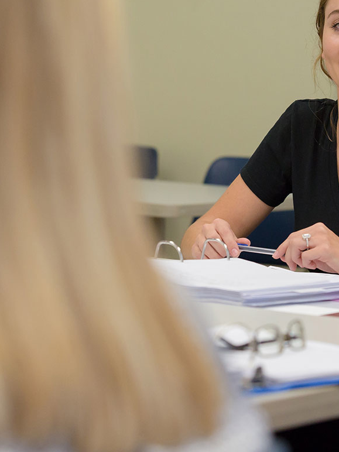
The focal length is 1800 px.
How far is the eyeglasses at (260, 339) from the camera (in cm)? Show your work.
Edge pixels: (217, 342), (305, 335)
Actual size parallel to the image plane ≈ 9.0 cm
Size in pixels = sqrt((305 - 217)^2 + (342 - 335)^2) = 88 px
Depth = focal length * actual size / size in pixels = 1800 * 9.0 / 88 = 184.1 cm
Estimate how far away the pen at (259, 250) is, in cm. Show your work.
Edge pixels: (238, 247), (274, 252)
Actual size parallel to the image plane ≈ 4.8 cm
Size in pixels = sqrt((274 - 238)^2 + (252 - 247)^2) = 36 px
Depth = focal length * actual size / size in pixels = 1800 * 4.8 / 36 = 240.0 cm
